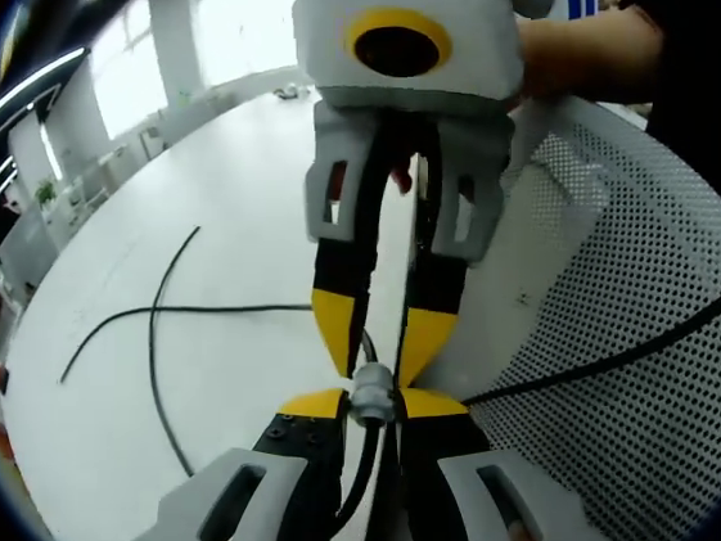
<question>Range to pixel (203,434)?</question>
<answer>0.195 m.</answer>
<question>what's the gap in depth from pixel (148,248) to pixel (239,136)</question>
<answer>0.394 m.</answer>
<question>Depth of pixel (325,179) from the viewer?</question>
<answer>0.110 m.</answer>
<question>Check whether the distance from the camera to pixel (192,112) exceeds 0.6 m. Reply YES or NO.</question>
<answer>YES.</answer>
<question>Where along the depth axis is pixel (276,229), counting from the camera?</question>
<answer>0.394 m.</answer>
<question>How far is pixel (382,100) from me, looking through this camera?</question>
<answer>0.090 m.</answer>
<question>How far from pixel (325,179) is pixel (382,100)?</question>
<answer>0.040 m.</answer>
